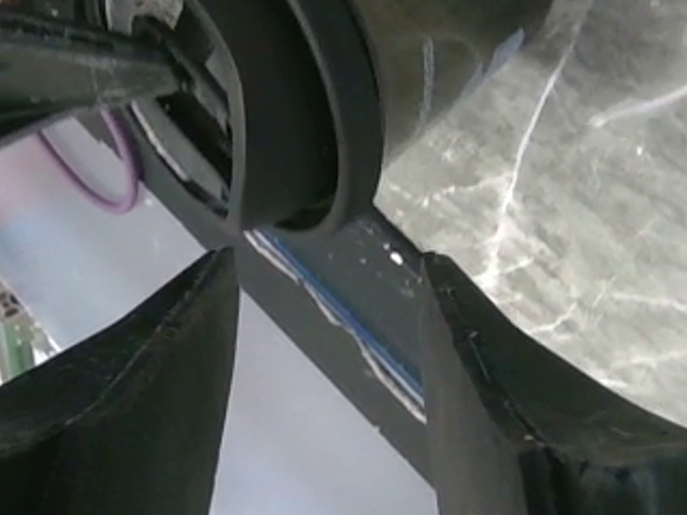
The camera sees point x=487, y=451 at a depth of 76 mm.
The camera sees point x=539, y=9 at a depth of 220 mm.
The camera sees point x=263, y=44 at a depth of 154 mm.
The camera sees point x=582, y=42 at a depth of 232 mm.
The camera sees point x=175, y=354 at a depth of 104 mm.
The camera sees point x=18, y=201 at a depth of 683 mm.
